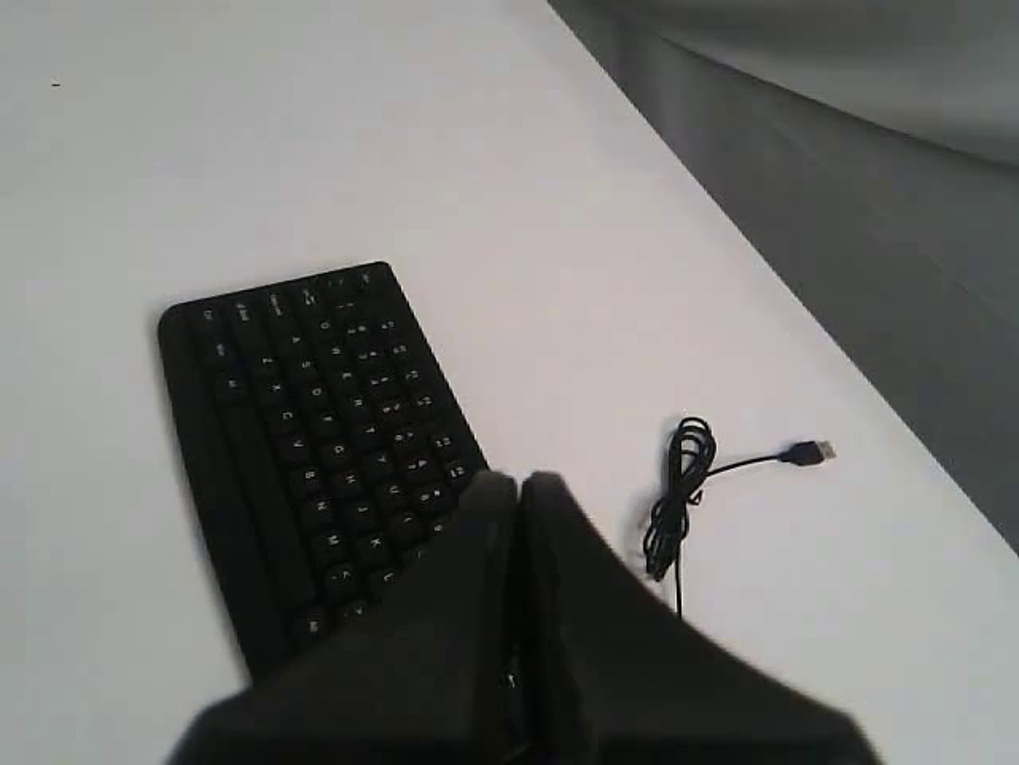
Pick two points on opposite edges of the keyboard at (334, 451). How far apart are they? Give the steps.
Real size ≈ 14.5 cm
Edge pixels: (195, 498), (459, 410)
Apparent size = sqrt((459 - 195)^2 + (498 - 410)^2) = 278 px
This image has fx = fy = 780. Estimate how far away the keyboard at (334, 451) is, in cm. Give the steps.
Distance from the camera = focal length * real size / apparent size = 780 * 14.5 / 278 = 40.7 cm
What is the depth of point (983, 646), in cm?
45.6
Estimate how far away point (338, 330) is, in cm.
46.3
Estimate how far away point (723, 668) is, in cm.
6.5
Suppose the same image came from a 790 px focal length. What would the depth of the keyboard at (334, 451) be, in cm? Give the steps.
Distance from the camera = focal length * real size / apparent size = 790 * 14.5 / 278 = 41.2 cm
